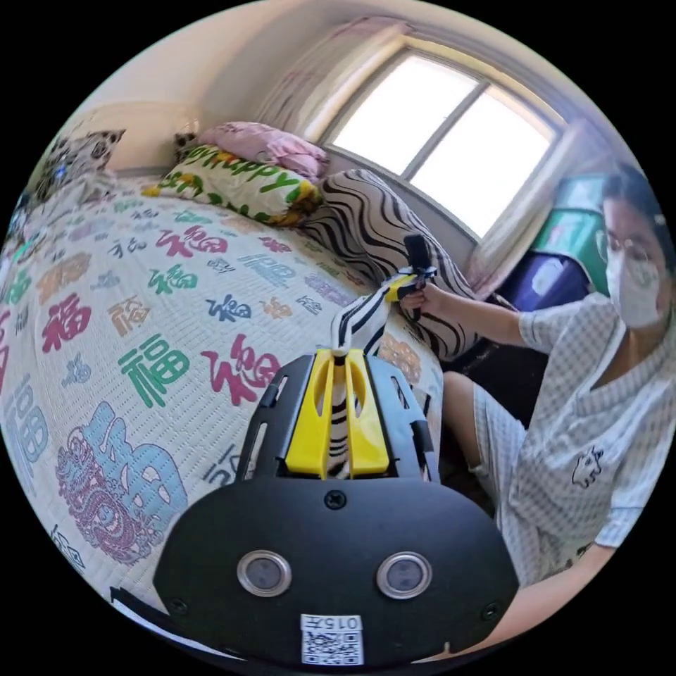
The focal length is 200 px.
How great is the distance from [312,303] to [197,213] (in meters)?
0.632

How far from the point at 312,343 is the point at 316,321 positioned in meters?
0.077

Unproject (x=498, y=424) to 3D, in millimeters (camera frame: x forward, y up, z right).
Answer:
(422, -222, 440)

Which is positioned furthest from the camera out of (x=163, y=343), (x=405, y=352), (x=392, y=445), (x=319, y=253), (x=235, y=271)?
(x=319, y=253)

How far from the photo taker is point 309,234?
36.94 inches

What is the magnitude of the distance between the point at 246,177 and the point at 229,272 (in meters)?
0.677

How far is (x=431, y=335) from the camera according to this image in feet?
2.392

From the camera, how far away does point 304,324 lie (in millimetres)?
425

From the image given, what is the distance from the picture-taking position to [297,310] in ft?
1.457

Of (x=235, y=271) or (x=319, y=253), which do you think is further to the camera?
(x=319, y=253)

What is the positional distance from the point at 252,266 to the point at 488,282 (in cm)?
109.8

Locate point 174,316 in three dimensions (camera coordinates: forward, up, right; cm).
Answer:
(26.0, 4.8, -28.0)

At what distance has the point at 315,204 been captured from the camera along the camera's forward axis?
0.925 m

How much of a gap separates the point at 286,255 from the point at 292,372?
642 millimetres

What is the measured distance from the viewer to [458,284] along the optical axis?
70.6 cm

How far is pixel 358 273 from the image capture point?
0.936 metres

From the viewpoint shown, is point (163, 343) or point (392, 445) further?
point (163, 343)

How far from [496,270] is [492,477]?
0.993 metres

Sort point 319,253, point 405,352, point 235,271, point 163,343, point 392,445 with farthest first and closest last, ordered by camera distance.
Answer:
point 319,253 → point 405,352 → point 235,271 → point 163,343 → point 392,445

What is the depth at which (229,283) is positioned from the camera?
15.01 inches

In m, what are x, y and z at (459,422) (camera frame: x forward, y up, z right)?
(0.502, -0.228, 0.351)

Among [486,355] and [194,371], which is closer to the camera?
[194,371]

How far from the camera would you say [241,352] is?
294mm
